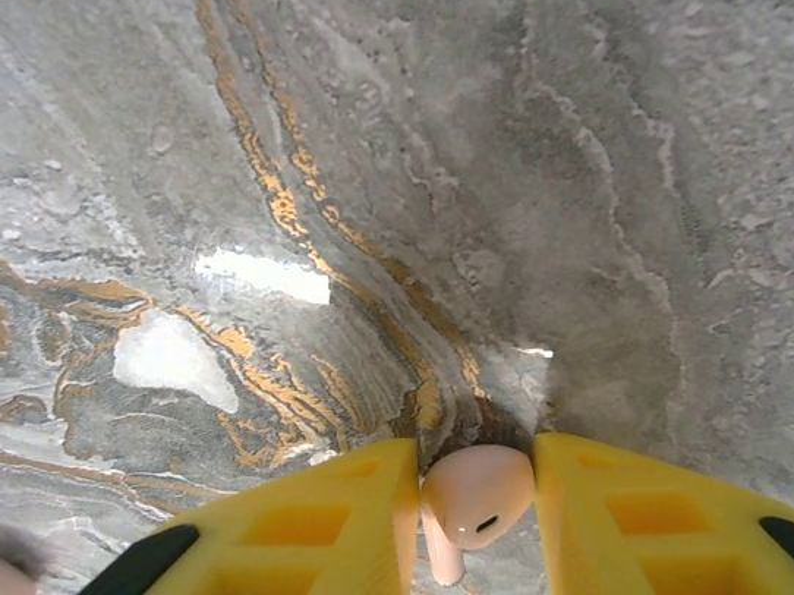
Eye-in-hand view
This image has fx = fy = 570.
Q: Which way should the camera pan to bring the white fleck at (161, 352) to the centre of the view, left or right?
A: Left.
Q: Nudge the white fleck a little leftward in the picture: are the pale pink earbud at (476, 493) and the white fleck then further apart or closer together?
A: Further apart.
Q: If you slide a sheet of paper down over the printed photo from its top edge, which of the white fleck or the pale pink earbud at (476, 493) gets hidden first?
A: The white fleck.
